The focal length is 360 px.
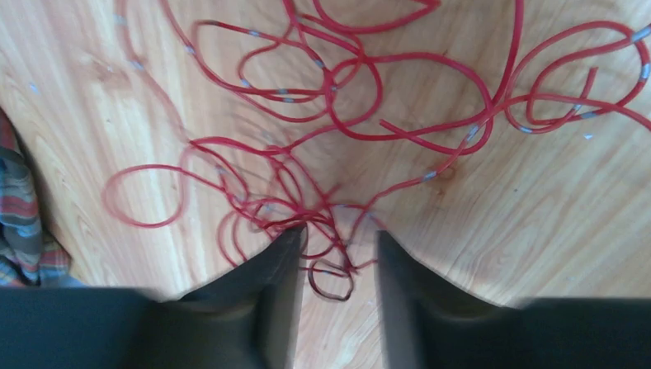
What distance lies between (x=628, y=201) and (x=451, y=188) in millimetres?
52

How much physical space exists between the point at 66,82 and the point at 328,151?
0.165 meters

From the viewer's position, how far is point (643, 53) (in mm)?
81

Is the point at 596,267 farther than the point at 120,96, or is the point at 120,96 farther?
the point at 120,96

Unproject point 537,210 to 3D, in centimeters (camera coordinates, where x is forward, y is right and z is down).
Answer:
(11.6, 7.1, 0.9)

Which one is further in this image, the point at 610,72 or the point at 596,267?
the point at 596,267

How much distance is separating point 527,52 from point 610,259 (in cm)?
7.6

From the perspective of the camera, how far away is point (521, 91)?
9.8 centimetres

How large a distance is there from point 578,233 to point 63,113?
0.277 metres

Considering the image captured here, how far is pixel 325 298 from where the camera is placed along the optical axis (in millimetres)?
208

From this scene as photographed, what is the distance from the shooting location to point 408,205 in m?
0.141

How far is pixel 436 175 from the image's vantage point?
12.7 cm

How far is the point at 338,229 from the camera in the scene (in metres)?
0.168

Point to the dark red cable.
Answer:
(381, 93)

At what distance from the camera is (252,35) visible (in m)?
0.130

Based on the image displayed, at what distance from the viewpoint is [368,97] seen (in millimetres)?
122

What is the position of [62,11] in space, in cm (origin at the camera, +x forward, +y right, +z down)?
(17.2, -12.4, -8.1)

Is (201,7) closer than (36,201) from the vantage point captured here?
Yes
